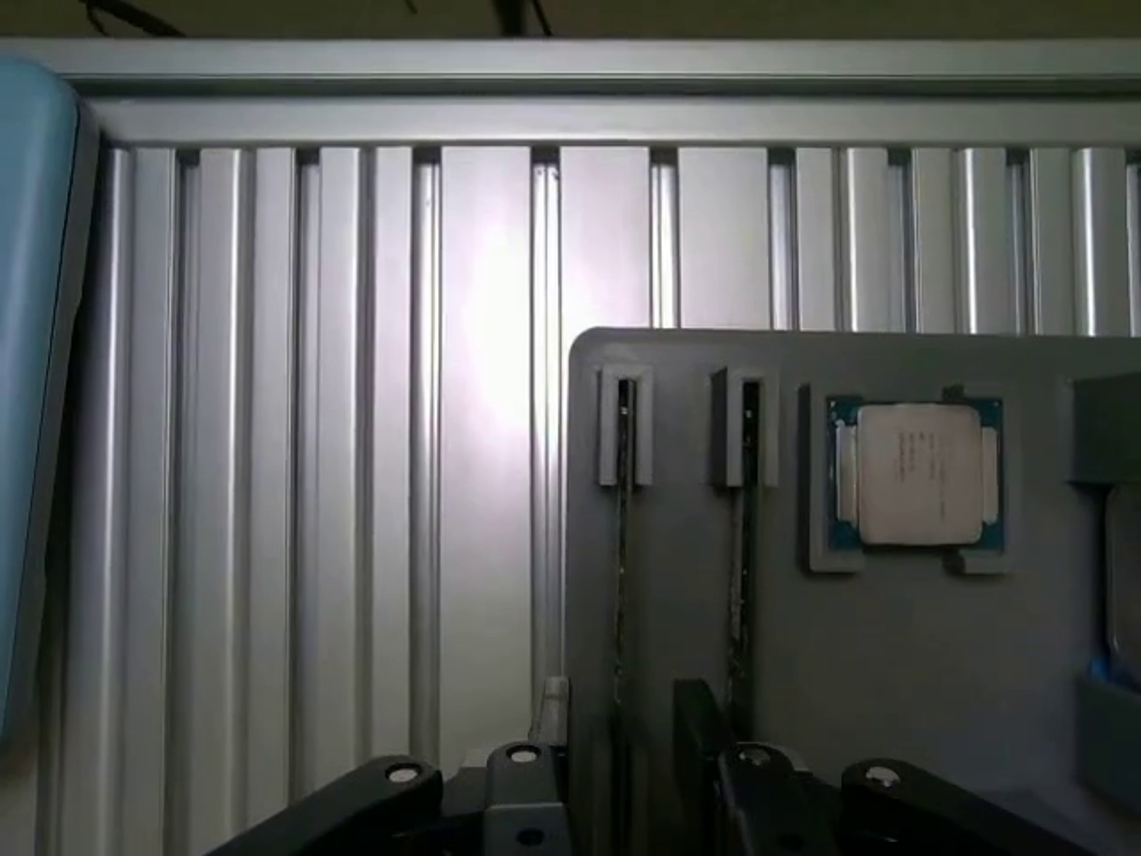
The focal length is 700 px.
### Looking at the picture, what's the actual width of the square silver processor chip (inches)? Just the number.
1.9

